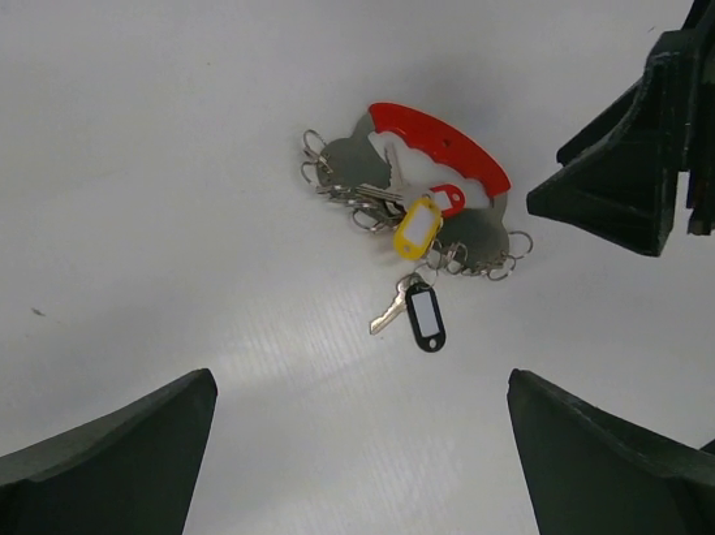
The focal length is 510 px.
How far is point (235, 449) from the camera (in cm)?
30.3
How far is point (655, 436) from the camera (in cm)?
9.5
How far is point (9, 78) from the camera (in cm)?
28.2
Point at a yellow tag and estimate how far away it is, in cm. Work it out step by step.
Location: (421, 224)
Opposite edges: (402, 220), (432, 238)
Span in pixels = √((432 − 402)² + (238 − 220)²) = 35 px
Physical span ≈ 2.3 cm
Distance from the camera = focal length × physical span ÷ span in pixels = 510 × 2.3 ÷ 35 = 33.5 cm
